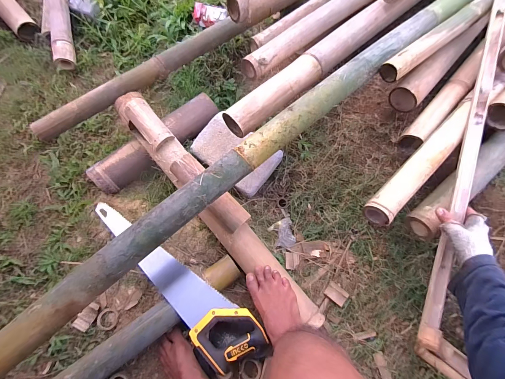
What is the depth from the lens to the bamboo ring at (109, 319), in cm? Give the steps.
Edges: (107, 307), (107, 331)
Real size across the line of sight ≈ 6.3 cm
Size in the image = 331 - 307 = 24 px
Focal length ≈ 260 px
Depth = focal length · real size / size in the image = 260 · 6.3 / 24 = 68.2 cm
